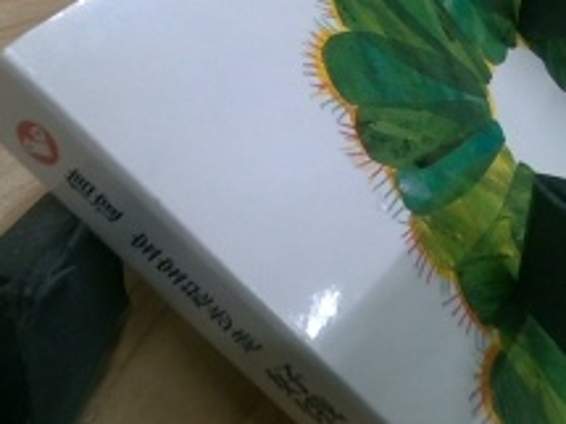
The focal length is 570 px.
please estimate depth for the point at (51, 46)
2.6 inches.

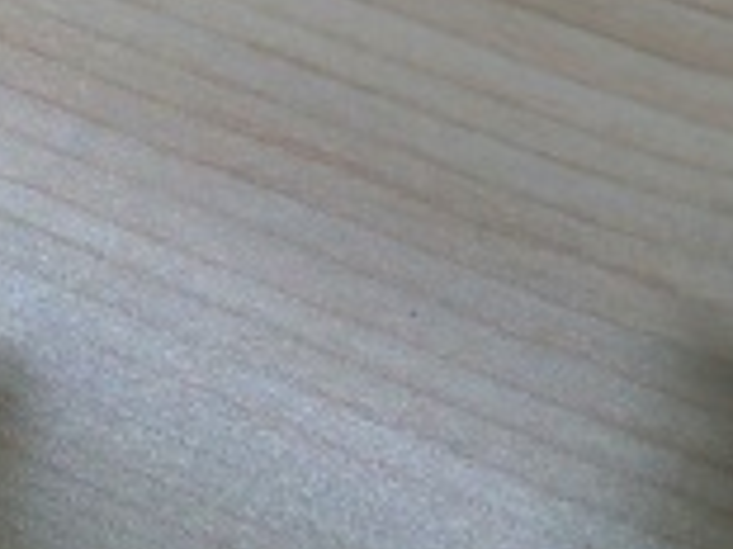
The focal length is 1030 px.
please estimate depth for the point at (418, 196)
4.5 inches.

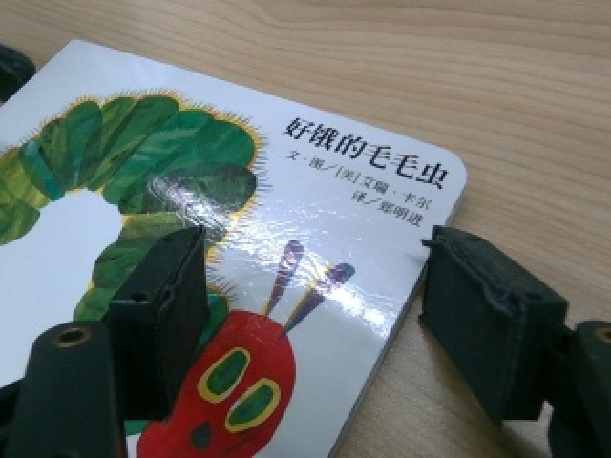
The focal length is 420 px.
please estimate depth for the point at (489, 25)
6.1 inches.

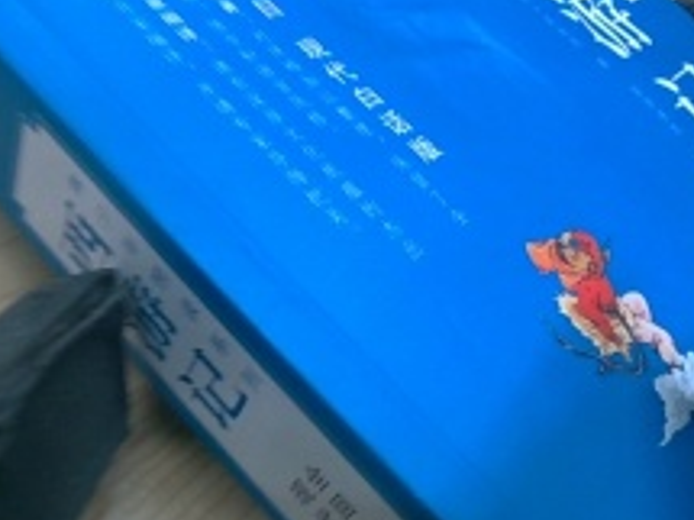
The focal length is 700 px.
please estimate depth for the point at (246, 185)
3.8 inches.

